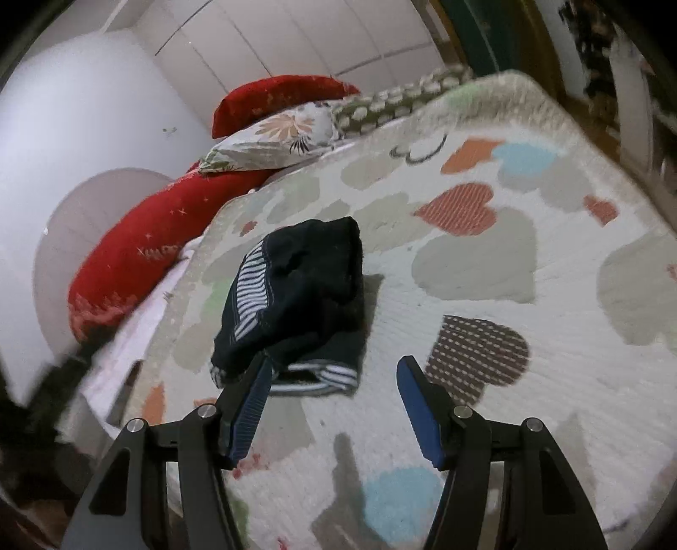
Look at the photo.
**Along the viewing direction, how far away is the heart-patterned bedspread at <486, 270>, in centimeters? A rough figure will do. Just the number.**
19

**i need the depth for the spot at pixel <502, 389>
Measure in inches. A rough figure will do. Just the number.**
5

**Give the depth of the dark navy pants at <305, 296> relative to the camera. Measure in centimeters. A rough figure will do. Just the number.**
19

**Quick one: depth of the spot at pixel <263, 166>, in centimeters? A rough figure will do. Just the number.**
70

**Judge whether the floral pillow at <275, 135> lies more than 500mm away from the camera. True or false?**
True

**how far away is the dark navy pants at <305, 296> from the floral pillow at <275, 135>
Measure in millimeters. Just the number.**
653

